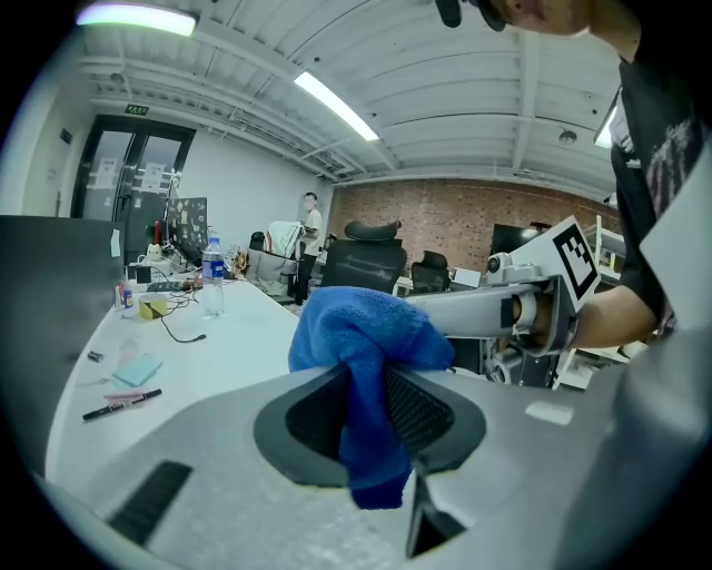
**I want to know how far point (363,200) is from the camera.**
~11.4 ft

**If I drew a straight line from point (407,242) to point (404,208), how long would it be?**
~2.1 ft

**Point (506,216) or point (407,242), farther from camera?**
point (407,242)

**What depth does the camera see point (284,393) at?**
~0.2 ft

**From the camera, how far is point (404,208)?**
~9.6 ft

